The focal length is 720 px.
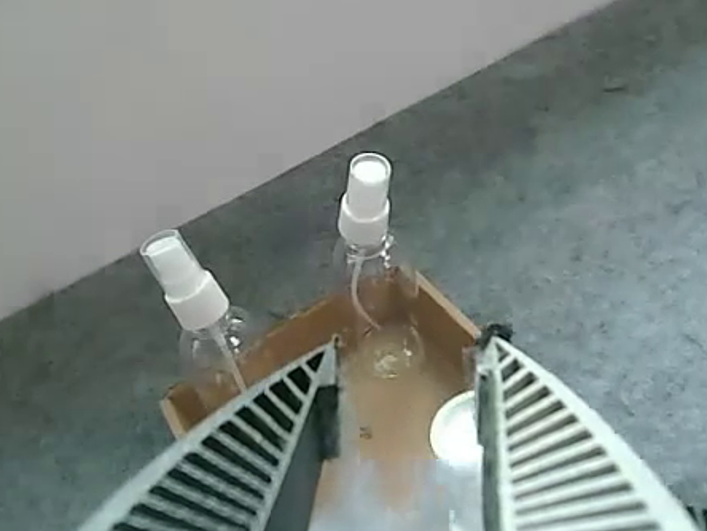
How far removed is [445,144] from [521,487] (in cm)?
45.4

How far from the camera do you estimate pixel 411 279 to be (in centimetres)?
39.8

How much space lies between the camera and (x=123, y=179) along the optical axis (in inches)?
18.78

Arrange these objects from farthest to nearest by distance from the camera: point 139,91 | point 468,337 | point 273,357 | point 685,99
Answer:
point 685,99 > point 139,91 > point 273,357 > point 468,337

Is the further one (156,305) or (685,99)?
(685,99)

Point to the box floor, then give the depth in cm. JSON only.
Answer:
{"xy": [392, 423], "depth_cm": 38.3}

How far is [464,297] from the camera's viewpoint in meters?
0.43

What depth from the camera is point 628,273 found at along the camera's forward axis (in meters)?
0.42

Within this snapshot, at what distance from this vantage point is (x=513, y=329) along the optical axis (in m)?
0.41

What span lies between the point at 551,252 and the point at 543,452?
1.169 feet

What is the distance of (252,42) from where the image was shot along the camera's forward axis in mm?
468

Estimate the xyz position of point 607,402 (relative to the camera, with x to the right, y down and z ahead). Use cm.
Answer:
(13.1, 7.1, 37.1)

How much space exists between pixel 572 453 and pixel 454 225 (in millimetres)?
379

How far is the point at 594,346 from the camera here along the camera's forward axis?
0.40 meters

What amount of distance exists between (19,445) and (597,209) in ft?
1.24

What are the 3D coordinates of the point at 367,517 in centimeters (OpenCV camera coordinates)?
(0.7, 12.2, 35.0)

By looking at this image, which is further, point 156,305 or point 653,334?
point 156,305

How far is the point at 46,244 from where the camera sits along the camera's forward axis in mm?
475
